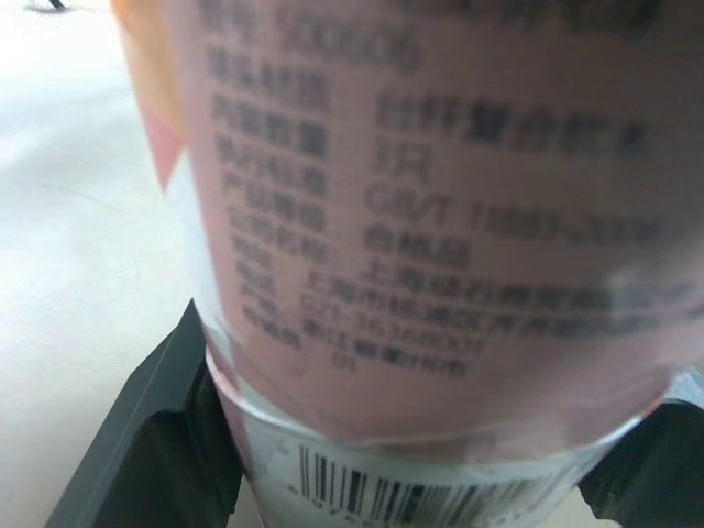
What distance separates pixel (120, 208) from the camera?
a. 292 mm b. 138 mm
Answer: b
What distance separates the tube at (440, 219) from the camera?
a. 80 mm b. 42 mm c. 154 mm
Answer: b
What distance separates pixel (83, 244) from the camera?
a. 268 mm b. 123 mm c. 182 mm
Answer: b
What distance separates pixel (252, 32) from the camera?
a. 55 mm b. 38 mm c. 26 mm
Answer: b
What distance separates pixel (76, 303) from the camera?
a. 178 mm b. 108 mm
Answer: b
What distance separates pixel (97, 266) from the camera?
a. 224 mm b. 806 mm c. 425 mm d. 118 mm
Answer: d
